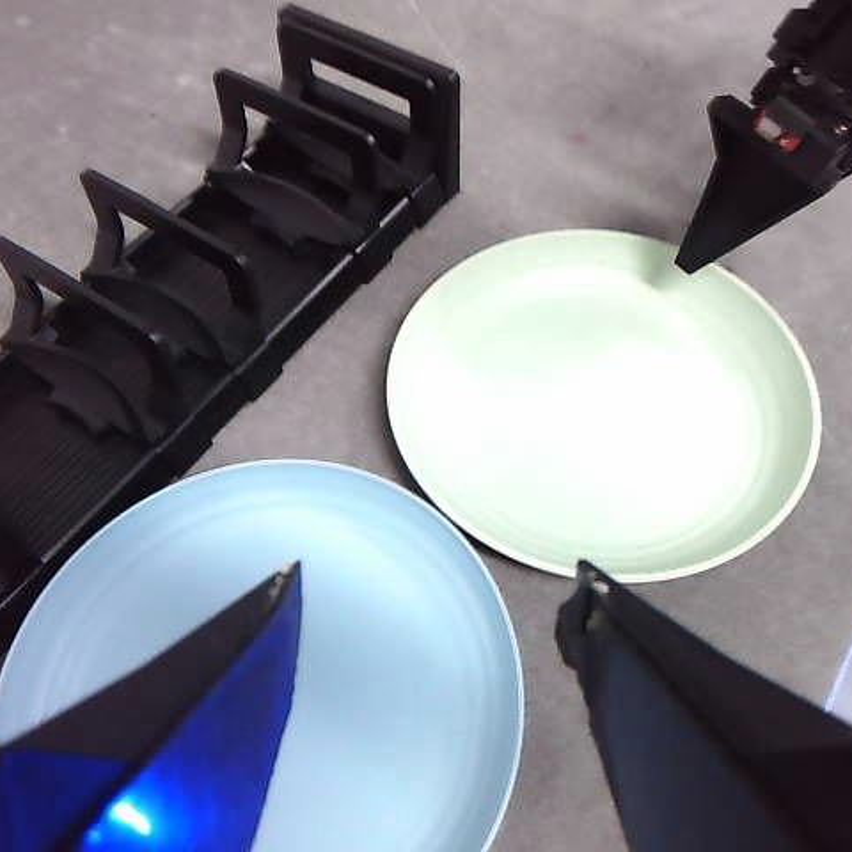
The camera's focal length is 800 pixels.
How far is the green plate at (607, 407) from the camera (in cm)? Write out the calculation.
Real size: about 20.2 cm
Edge pixels: (387, 380), (820, 429)
Size in pixels = sqrt((820 - 387)^2 + (429 - 380)^2) = 436 px
Distance from the camera = focal length * real size / size in pixels = 800 * 20.2 / 436 = 37.1 cm
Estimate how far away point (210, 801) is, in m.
0.09
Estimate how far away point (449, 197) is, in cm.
47.3
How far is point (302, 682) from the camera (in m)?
0.33
